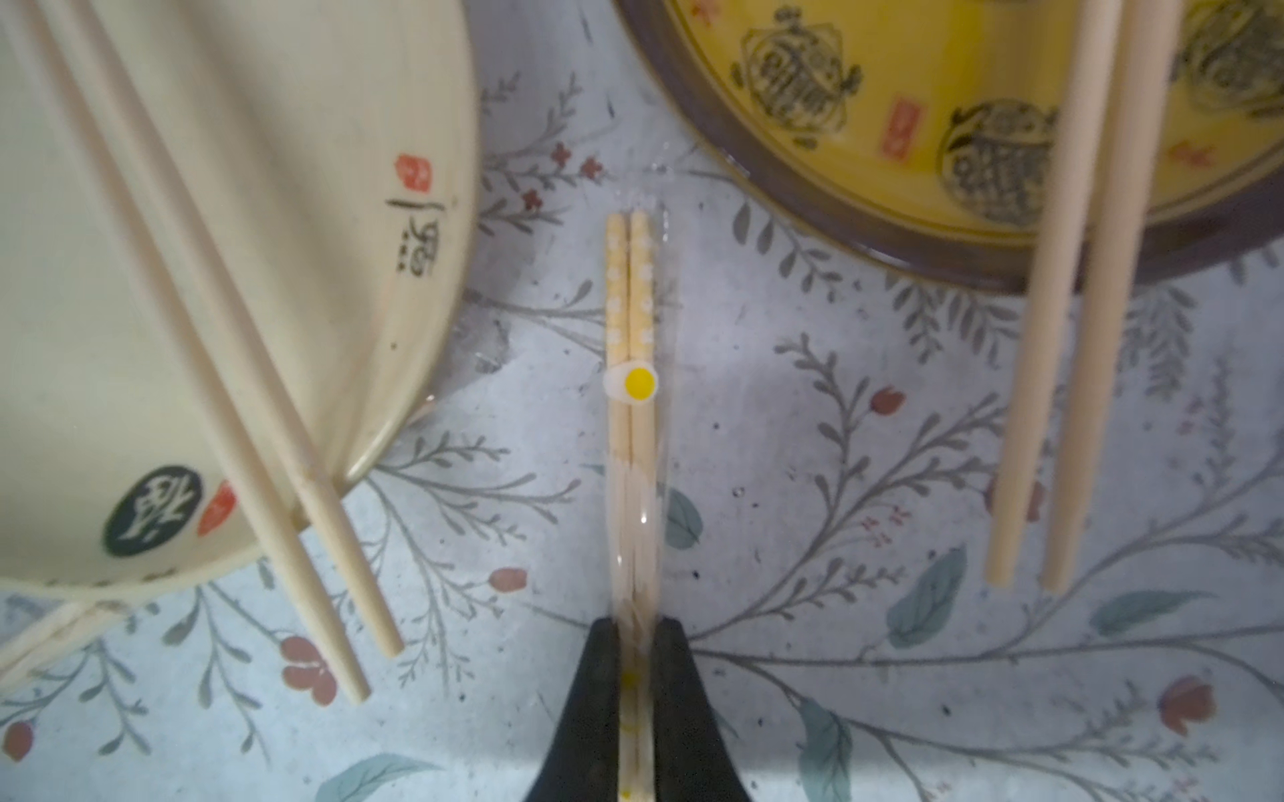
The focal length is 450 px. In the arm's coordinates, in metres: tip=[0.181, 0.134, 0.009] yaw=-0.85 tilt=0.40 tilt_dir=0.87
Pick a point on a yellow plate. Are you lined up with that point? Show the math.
Yellow plate: pixel (880, 109)
Going straight down, the gripper lands at: (640, 640)
Error right in the image ~ 0.043 m
Error up in the image ~ 0.099 m
Image right, in the arm's axes = (cos(yaw), sin(yaw)) = (cos(-0.85), sin(-0.85)) = (0.660, -0.751)
Image up, in the arm's axes = (-sin(yaw), cos(yaw)) = (0.751, 0.660)
Move = error right * image right + error up * image up = 0.043 * (0.660, -0.751) + 0.099 * (0.751, 0.660) = (0.103, 0.033) m
Goal = tip + move = (0.181, 0.134) + (0.103, 0.033) = (0.284, 0.167) m
Length of the move = sqrt(0.103**2 + 0.033**2) = 0.108 m
Lined up (within 0.02 m)? 0.108 >= 0.02, so no
